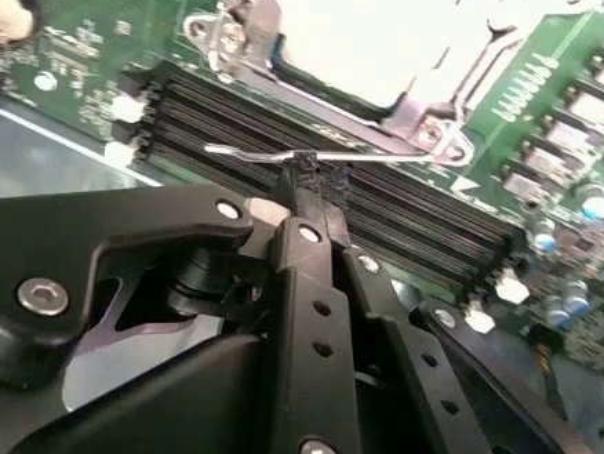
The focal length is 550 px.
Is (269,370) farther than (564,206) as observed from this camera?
No

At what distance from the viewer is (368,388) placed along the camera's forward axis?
0.092 m

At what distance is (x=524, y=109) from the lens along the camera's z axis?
171 mm

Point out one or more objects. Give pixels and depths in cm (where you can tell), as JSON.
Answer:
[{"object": "cpu cover", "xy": [244, 2], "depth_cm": 16.2}, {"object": "thin wire locking lever", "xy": [375, 156]}]

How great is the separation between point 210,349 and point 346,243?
5.8 cm

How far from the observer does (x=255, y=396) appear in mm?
76

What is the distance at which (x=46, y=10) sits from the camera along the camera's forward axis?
0.184 metres

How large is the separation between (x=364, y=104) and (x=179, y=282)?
0.307 ft

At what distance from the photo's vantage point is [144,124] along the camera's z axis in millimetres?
192

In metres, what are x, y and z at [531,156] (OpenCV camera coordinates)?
(0.070, -0.022, 0.173)

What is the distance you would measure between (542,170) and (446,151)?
0.030 m

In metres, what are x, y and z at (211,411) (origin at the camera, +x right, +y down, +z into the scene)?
(-0.012, 0.024, 0.070)

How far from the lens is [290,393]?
0.069m

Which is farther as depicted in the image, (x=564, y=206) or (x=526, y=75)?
(x=564, y=206)

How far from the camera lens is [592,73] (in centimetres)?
15.7

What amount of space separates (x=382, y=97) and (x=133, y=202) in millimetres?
98

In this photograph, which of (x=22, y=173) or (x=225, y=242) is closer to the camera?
(x=225, y=242)

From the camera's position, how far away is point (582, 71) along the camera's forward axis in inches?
6.28
